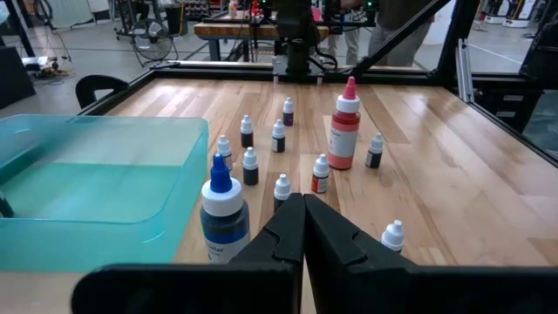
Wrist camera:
Copying the photo's arrangement of the white cap @ (394,234) and the blue-capped bottle @ (225,218) onto a shelf, which side would the white cap @ (394,234) occupy, right or left? Return JSON.
=> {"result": "right"}
Shifting the blue-capped bottle @ (225,218) which way, right or left in the camera view, would widen the horizontal gap between it and the red-topped bottle @ (345,119)? Return JSON.
=> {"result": "left"}
Going from the bottom of the image toward the top, which do you get to later: the white cap @ (394,234) or the red-topped bottle @ (345,119)? Return JSON.
=> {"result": "the red-topped bottle"}
